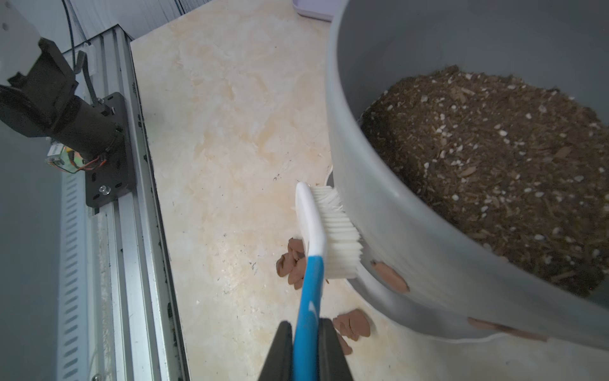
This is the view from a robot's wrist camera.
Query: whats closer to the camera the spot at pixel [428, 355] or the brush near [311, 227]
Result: the brush near [311, 227]
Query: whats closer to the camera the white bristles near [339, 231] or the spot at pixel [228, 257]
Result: the white bristles near [339, 231]
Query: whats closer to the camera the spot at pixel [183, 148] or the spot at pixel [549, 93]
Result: the spot at pixel [549, 93]
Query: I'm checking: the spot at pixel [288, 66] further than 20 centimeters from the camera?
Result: yep
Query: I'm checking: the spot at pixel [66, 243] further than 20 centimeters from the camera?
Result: yep
